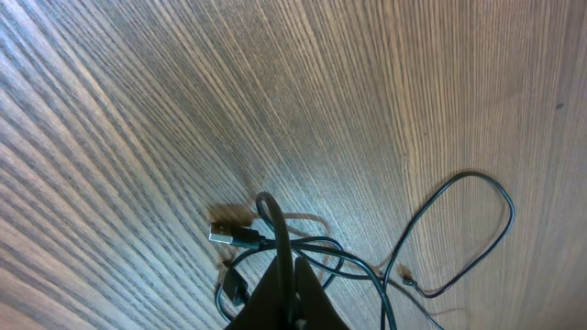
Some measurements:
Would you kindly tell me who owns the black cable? I'm sorry, but I can't tell from the photo who owns it.
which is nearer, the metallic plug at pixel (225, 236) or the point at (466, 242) the metallic plug at pixel (225, 236)
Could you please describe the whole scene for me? The photo looks down on a brown surface with a striped wood-grain pattern. Black cables with small connectors lie loosely tangled towards the bottom and right, and a dark gripper-like part reaches in from the bottom edge. The rest of the surface is mostly bare.
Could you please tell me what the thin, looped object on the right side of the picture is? It is a thin black cable lying in a loop.
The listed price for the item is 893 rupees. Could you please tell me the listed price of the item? 893 rupees.
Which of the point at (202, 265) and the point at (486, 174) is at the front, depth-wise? the point at (202, 265)
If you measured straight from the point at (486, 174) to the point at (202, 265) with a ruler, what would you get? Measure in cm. around 23.3 cm
